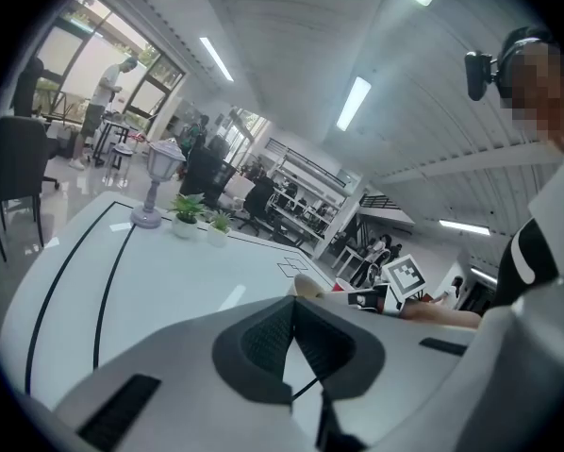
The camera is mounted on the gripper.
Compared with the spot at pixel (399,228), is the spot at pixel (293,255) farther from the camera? Nope
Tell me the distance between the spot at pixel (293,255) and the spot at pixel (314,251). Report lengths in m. About 3.23 metres
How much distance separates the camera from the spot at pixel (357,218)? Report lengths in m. About 5.69 metres
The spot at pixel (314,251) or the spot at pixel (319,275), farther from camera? The spot at pixel (314,251)
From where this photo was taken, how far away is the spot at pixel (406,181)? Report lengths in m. About 2.52 metres
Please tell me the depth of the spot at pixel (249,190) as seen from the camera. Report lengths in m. About 2.35 metres
